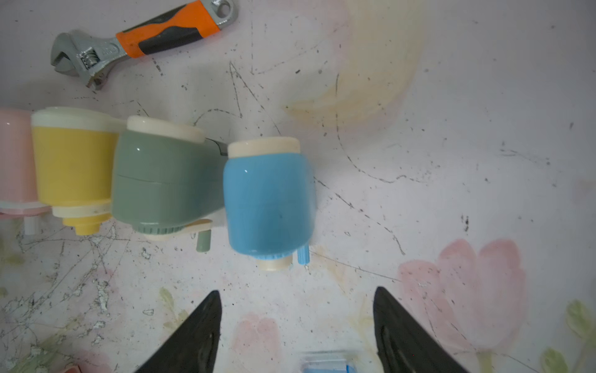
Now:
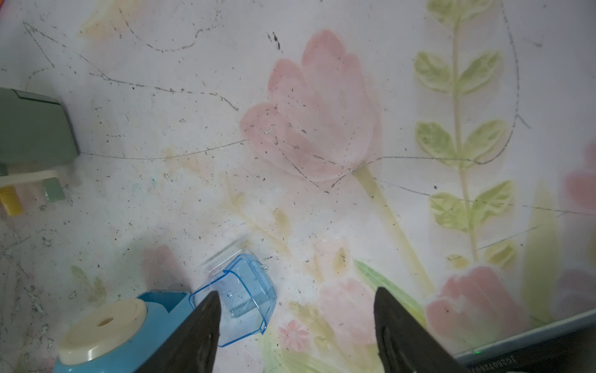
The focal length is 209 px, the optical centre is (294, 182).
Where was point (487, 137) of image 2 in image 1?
out of view
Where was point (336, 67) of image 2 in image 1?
[505, 272]
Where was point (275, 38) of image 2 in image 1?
[466, 221]
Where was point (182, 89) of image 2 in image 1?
[361, 210]
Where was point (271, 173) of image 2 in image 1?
hidden
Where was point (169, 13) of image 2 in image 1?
[382, 145]
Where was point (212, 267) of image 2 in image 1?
[310, 359]
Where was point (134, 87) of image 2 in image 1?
[315, 181]
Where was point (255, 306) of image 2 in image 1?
out of view
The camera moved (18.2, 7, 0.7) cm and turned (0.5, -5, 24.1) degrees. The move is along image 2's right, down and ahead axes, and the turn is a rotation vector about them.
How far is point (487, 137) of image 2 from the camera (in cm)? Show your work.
Match in image 1: out of view, so can't triangulate
Depth by eye ≈ 14.5 cm
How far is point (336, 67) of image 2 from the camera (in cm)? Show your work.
Match in image 1: (505, 272)
Lens distortion: small, but non-square pixels can throw off triangulation
Depth by eye ≈ 15.7 cm
